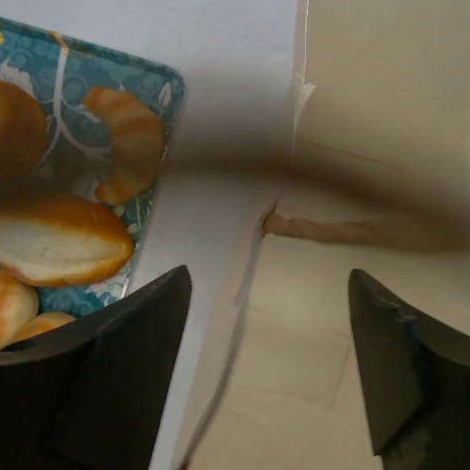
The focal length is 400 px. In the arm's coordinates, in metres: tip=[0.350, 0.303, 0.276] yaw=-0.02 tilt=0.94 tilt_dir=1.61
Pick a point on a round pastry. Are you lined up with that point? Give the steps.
Round pastry: pixel (41, 323)
Going straight down, the gripper lands at: (299, 262)
Error right in the picture ≈ -0.247 m
Error up in the picture ≈ -0.061 m
Picture right, in the arm's axes = (cos(yaw), sin(yaw)) = (cos(-0.02), sin(-0.02)) = (1.000, -0.020)
Picture up, in the arm's axes = (-sin(yaw), cos(yaw)) = (0.020, 1.000)
Move = error right × picture right + error up × picture up = -0.247 × (1.000, -0.020) + (-0.061) × (0.020, 1.000) = (-0.248, -0.056) m
New position = tip + move = (0.350, 0.303) + (-0.248, -0.056) = (0.102, 0.247) m
Distance to move = √((-0.248)² + (-0.056)²) = 0.254 m
Lined up (within 0.02 m)? 0.254 ≥ 0.02, so no
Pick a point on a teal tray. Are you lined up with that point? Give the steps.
Teal tray: pixel (24, 56)
Going straight down, the gripper lands at: (299, 262)
Error right in the picture ≈ -0.294 m
Error up in the picture ≈ 0.217 m
Picture right, in the arm's axes = (cos(yaw), sin(yaw)) = (cos(-0.02), sin(-0.02)) = (1.000, -0.020)
Picture up, in the arm's axes = (-sin(yaw), cos(yaw)) = (0.020, 1.000)
Move = error right × picture right + error up × picture up = -0.294 × (1.000, -0.020) + 0.217 × (0.020, 1.000) = (-0.290, 0.223) m
New position = tip + move = (0.350, 0.303) + (-0.290, 0.223) = (0.060, 0.526) m
Distance to move = √((-0.290)² + 0.223²) = 0.366 m
Lined up (within 0.02 m)? 0.366 ≥ 0.02, so no
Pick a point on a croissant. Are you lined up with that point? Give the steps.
Croissant: pixel (134, 125)
Going straight down, the gripper lands at: (299, 262)
Error right in the picture ≈ -0.154 m
Error up in the picture ≈ 0.129 m
Picture right, in the arm's axes = (cos(yaw), sin(yaw)) = (cos(-0.02), sin(-0.02)) = (1.000, -0.020)
Picture up, in the arm's axes = (-sin(yaw), cos(yaw)) = (0.020, 1.000)
Move = error right × picture right + error up × picture up = -0.154 × (1.000, -0.020) + 0.129 × (0.020, 1.000) = (-0.151, 0.132) m
New position = tip + move = (0.350, 0.303) + (-0.151, 0.132) = (0.199, 0.435) m
Distance to move = √((-0.151)² + 0.132²) = 0.201 m
Lined up (within 0.02 m)? 0.201 ≥ 0.02, so no
